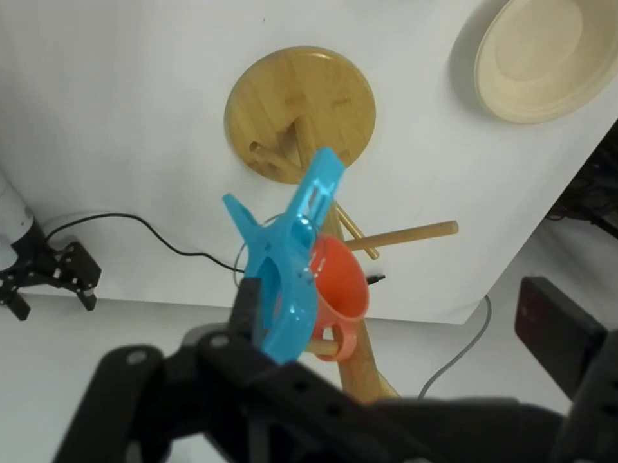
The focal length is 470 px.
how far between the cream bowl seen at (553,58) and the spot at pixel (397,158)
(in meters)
It's about 0.190 meters.

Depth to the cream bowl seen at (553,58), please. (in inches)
Estimated at 19.7 inches.

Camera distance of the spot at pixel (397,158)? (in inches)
The spot at pixel (397,158) sits about 22.5 inches away.

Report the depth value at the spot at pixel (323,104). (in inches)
It's roughly 19.5 inches from the lens.

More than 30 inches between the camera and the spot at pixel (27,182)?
no

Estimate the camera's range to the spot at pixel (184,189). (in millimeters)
Depth: 561 millimeters.

